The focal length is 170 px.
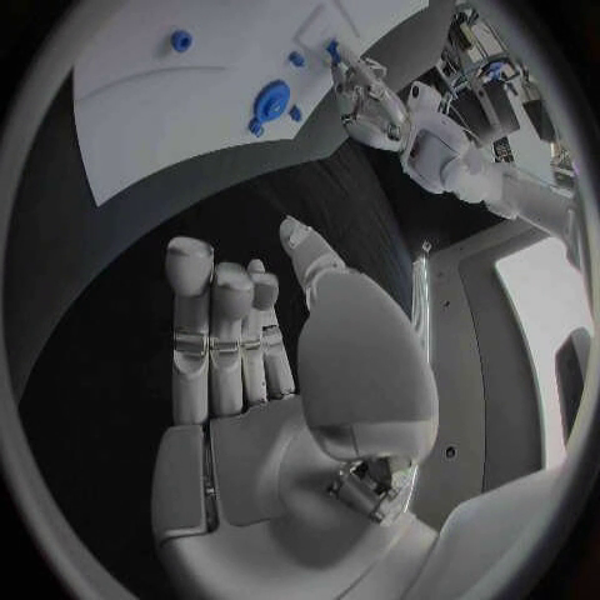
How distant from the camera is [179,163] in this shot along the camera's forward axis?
0.167m

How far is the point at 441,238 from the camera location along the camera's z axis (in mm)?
2187

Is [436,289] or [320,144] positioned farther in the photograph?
[436,289]

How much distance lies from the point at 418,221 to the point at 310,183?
2393 millimetres

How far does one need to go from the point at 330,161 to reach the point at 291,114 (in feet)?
4.289

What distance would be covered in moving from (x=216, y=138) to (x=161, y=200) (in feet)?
0.368

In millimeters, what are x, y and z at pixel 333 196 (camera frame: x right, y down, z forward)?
(297, -642, 1204)

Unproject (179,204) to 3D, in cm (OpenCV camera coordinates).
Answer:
(-20.3, -13.4, 23.6)

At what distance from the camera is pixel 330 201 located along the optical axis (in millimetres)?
1170

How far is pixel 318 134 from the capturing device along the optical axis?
40.5 cm

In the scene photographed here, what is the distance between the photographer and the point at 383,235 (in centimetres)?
180.2

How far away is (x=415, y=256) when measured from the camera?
258.4cm

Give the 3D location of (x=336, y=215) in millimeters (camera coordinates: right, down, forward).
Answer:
(317, -510, 1196)

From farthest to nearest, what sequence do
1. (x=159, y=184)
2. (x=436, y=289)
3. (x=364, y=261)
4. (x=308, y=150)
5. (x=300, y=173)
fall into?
(x=436, y=289) → (x=364, y=261) → (x=300, y=173) → (x=308, y=150) → (x=159, y=184)

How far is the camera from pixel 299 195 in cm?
95.4

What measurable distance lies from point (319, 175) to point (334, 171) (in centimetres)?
27.8

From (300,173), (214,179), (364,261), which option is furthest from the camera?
(364,261)

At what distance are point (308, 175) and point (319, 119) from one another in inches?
30.79

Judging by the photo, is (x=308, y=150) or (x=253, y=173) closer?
(x=253, y=173)

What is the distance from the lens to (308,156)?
1.711 ft

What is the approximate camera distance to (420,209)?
218.4cm

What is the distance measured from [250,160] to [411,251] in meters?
3.205

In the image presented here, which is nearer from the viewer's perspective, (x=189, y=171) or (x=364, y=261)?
(x=189, y=171)
